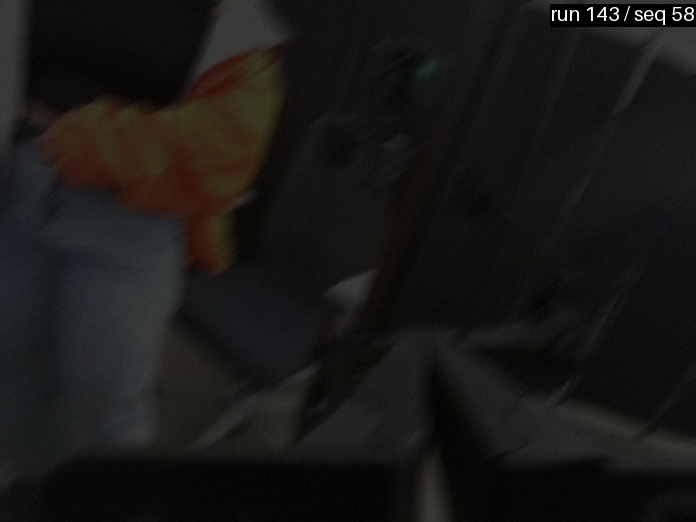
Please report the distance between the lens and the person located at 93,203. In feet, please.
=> 2.8 feet
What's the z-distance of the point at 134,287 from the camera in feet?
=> 3.0 feet
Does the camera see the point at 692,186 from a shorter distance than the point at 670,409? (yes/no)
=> yes
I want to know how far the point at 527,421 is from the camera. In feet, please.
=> 0.2 feet
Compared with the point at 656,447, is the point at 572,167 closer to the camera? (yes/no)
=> yes
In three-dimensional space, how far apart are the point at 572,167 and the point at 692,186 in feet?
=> 1.9 feet
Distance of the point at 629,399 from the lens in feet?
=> 7.5 feet
